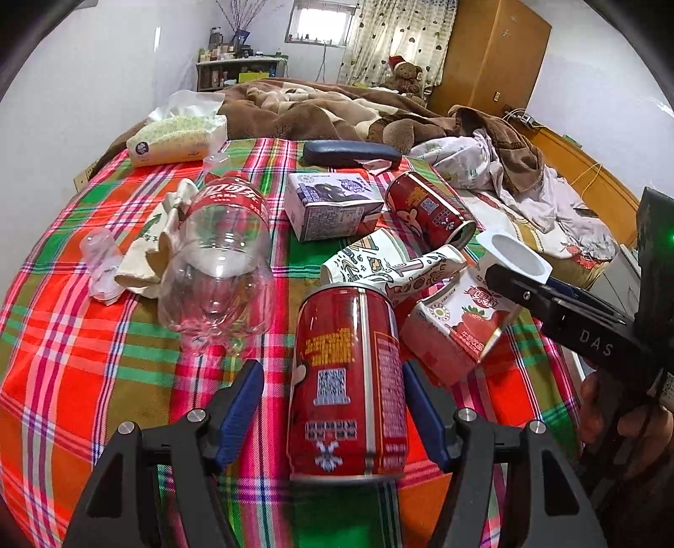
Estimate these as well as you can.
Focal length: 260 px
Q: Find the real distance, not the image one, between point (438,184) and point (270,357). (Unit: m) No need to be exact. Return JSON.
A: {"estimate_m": 0.35}
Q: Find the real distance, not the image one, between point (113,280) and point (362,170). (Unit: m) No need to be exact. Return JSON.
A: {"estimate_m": 0.31}
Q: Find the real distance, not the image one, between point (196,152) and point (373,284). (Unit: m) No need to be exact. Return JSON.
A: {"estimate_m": 0.30}
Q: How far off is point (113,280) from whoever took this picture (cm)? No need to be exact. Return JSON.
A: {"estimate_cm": 14}
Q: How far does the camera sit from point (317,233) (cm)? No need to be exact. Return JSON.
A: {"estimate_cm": 20}
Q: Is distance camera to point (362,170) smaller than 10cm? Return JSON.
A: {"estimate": false}
